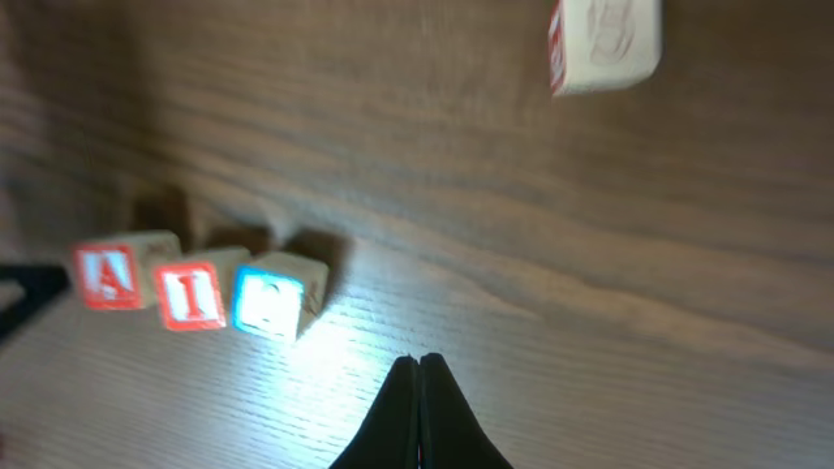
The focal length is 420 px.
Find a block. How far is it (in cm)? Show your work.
Pixel: (196, 279)
Edge pixels: (200, 251), (211, 329)
Span in pixels = sqrt((211 - 200)^2 + (329 - 251)^2) = 79 px
Physical span ≈ 3.4 cm
Depth = focal length * physical span / span in pixels = 420 * 3.4 / 79 = 18.1 cm
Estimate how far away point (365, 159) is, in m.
0.193
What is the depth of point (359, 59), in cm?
18.6
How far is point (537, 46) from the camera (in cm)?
17.4
